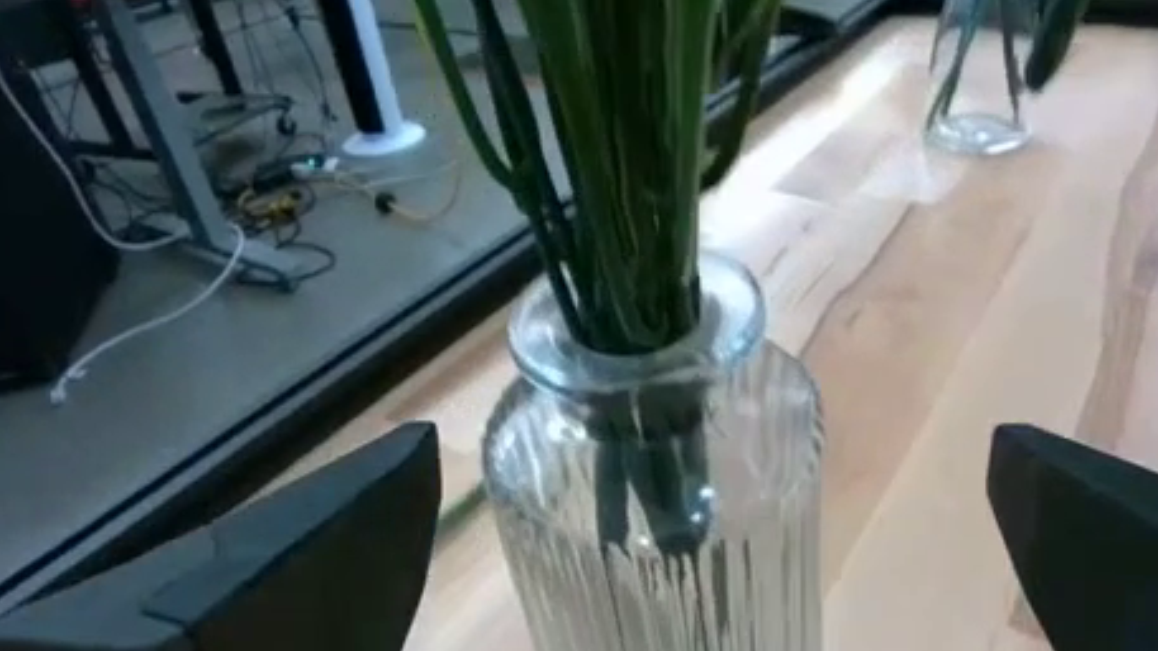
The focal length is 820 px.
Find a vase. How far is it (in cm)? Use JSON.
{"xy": [652, 447], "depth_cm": 10.5}
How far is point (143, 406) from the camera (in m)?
1.763
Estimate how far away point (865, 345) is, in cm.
31.3
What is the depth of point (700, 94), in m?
0.083
